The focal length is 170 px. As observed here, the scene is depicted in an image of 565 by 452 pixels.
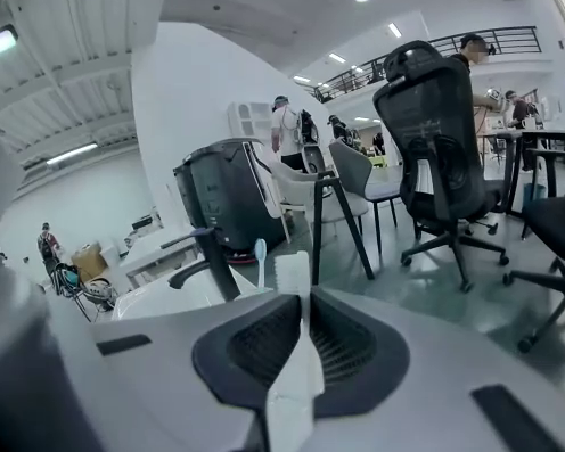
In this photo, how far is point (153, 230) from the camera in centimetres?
165.6

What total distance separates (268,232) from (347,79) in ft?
20.04

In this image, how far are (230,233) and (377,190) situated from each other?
3.880 feet

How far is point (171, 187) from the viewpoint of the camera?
146.5cm

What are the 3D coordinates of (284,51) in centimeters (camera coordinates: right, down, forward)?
(-15.6, -599.8, 424.4)

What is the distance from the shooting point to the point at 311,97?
334.5 centimetres

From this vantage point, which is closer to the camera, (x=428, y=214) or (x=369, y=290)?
(x=428, y=214)

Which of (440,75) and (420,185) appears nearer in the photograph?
(440,75)

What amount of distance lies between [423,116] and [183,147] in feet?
8.37

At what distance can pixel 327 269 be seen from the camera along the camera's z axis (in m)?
1.14

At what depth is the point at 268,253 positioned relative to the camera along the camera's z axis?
1.57m

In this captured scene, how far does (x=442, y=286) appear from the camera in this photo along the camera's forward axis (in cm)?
64.6

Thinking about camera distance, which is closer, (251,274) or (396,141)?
(396,141)

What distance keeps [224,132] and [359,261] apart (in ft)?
8.35

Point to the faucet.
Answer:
(203, 255)

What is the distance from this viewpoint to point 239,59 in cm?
226.1

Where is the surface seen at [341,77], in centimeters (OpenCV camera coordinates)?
(195.6, -526.1, 455.9)

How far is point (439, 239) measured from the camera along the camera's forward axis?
76.3 cm
